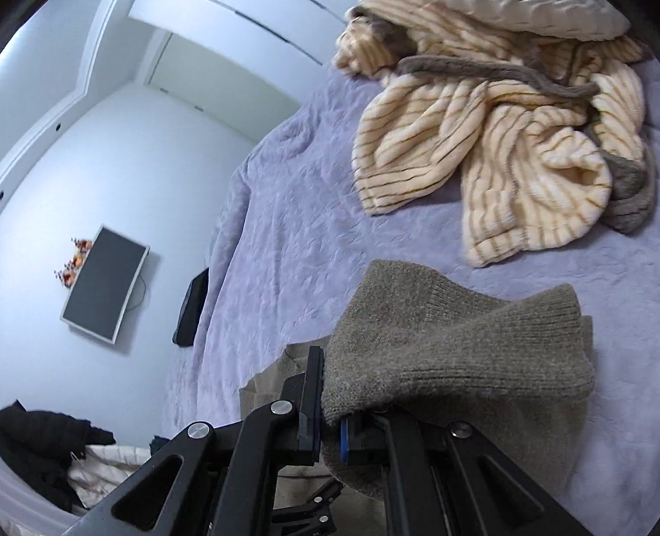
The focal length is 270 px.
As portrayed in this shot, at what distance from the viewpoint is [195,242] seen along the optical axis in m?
1.951

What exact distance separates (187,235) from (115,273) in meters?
0.683

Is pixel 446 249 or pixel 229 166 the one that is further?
pixel 229 166

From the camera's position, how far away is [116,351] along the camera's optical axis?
1250 millimetres

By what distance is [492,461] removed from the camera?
0.158ft

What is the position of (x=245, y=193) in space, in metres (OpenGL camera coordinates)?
(-0.361, 0.323, -1.088)

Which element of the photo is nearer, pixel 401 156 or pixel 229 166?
pixel 401 156

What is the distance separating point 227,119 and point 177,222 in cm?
149.8

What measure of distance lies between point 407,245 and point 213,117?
3.141 metres

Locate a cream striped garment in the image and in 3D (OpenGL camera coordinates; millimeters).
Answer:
[499,133], at (198, 162, -242)

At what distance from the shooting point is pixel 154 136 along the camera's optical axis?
6.334 feet

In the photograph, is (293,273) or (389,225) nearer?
(389,225)

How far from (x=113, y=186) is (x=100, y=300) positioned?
3.067ft

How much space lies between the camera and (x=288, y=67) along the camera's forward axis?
1.646m

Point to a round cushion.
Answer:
(521,10)

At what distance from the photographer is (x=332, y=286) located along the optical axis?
0.411 metres

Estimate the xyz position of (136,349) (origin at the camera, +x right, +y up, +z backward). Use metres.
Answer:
(-1.259, -0.507, -1.355)

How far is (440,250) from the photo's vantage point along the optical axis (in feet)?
0.956

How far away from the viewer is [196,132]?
2308mm

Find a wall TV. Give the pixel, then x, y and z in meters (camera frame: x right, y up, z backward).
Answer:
[104,290], at (-1.459, -0.111, -1.286)
